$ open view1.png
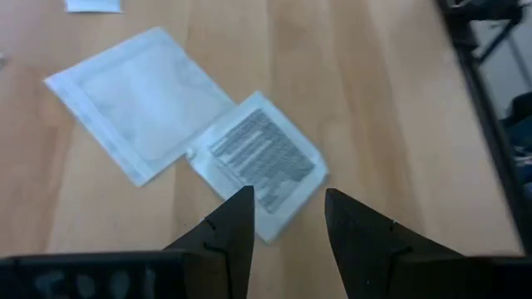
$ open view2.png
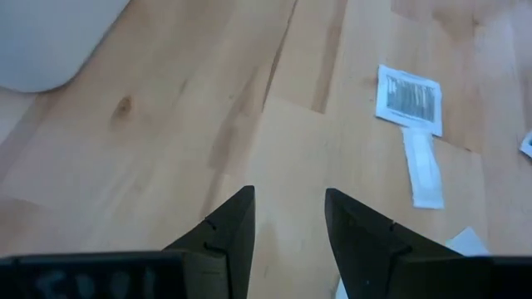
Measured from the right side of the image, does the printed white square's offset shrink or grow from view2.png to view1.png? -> Grow.
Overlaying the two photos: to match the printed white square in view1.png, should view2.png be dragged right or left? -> Left.
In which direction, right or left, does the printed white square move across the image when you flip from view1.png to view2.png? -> Right.
